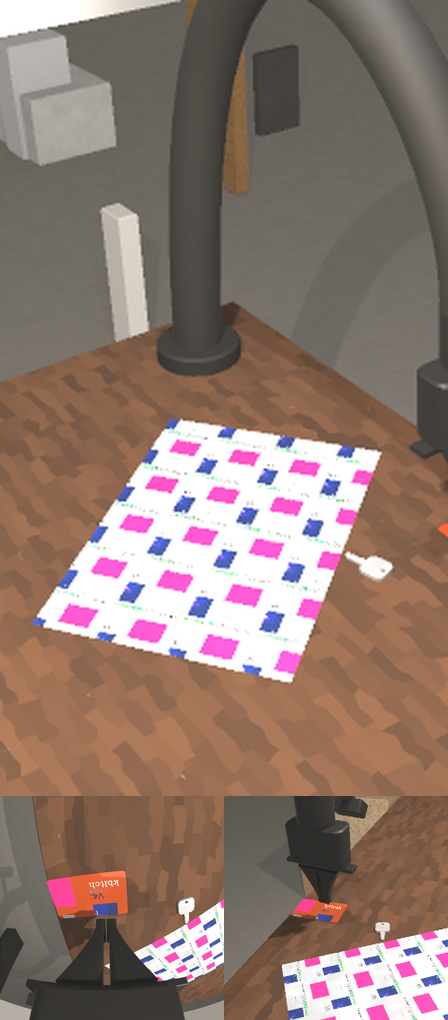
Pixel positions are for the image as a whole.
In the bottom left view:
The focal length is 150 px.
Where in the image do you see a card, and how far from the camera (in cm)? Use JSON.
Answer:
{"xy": [90, 894], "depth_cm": 15.9}

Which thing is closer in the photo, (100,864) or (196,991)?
(100,864)

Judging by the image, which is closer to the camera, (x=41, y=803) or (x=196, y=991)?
(x=41, y=803)

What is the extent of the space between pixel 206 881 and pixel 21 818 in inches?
40.41

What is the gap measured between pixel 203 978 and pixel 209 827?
0.351 metres

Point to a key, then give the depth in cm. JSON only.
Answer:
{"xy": [185, 907], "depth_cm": 16.6}

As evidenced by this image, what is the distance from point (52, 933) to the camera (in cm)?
126.6

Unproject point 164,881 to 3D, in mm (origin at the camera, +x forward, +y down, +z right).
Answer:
(151, -28, 57)

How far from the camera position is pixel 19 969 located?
69.09 inches

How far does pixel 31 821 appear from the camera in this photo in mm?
707

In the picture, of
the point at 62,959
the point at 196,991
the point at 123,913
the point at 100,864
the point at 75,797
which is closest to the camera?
the point at 75,797

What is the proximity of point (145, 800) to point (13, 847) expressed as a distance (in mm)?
1047

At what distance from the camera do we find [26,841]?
78.1 cm

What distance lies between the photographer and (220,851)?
126 millimetres

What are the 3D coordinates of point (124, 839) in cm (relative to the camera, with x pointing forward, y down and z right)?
(12.6, -6.3, 1.2)

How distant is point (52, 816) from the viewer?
0.361 feet

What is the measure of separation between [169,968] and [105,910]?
0.187 meters

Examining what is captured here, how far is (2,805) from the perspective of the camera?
23.92 inches

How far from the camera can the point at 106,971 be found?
0.253 m
